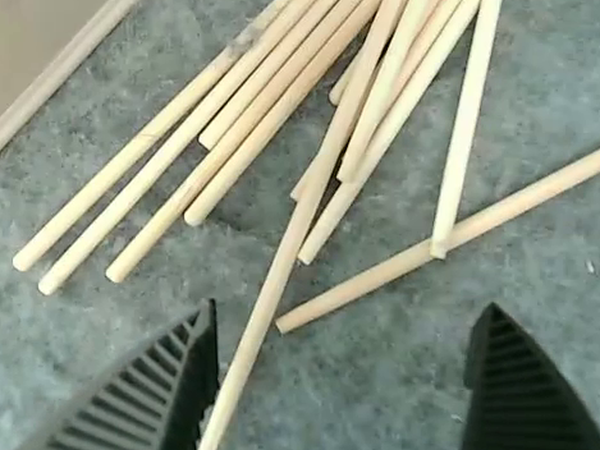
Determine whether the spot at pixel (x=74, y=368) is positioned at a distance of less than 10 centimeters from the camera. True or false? false
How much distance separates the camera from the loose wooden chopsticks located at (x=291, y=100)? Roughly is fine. 16 centimeters
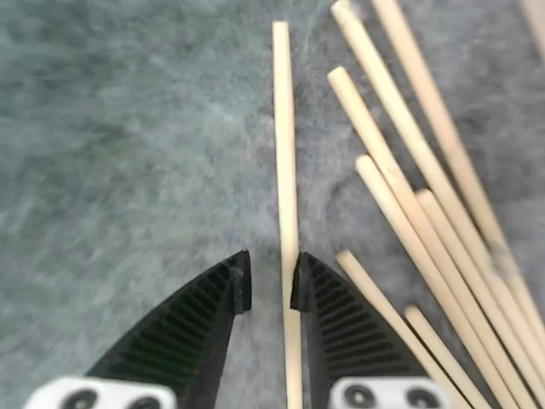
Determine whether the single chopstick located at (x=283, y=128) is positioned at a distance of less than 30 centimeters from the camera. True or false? true
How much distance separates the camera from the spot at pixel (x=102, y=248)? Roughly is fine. 14 centimeters
